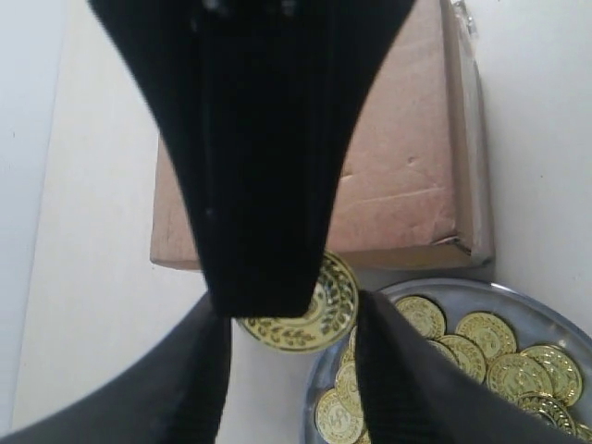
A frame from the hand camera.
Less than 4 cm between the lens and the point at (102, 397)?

no

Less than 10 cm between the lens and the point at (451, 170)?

no

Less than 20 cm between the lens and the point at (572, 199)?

no

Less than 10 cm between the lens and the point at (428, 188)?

no

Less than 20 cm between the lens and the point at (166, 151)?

no

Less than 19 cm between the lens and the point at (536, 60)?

no

